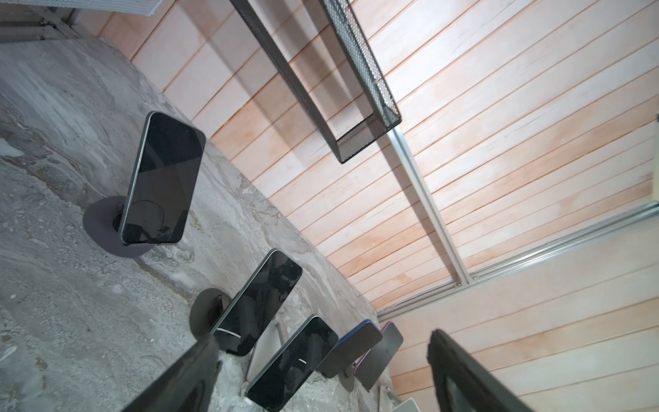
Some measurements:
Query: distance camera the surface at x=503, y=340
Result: About 74.1 cm
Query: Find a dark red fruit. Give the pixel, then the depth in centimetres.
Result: There isn't a dark red fruit in this view.
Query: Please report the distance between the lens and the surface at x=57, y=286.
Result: About 23.4 cm
